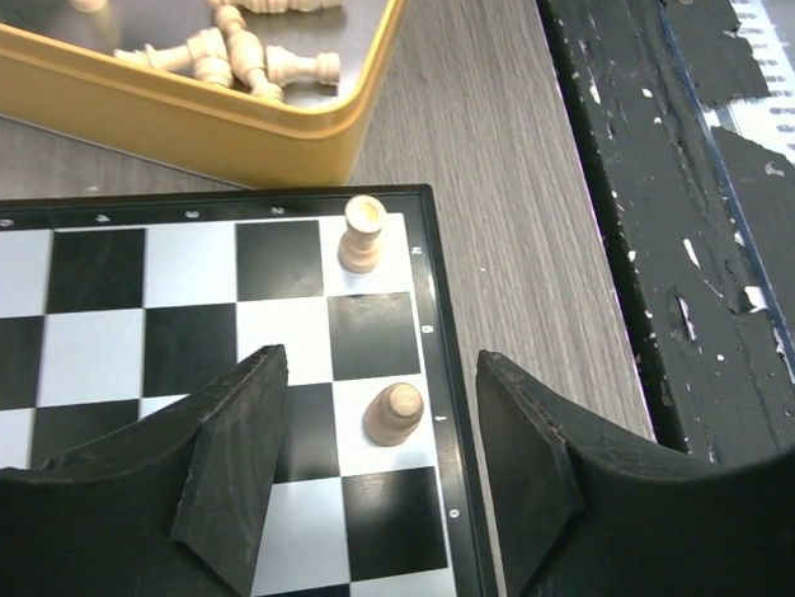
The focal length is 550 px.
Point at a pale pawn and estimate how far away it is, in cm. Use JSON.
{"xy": [290, 69], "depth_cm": 23.4}
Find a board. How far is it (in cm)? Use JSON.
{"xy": [51, 314], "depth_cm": 18.6}
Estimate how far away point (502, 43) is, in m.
0.279
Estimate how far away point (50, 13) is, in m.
0.246
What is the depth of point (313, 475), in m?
0.178
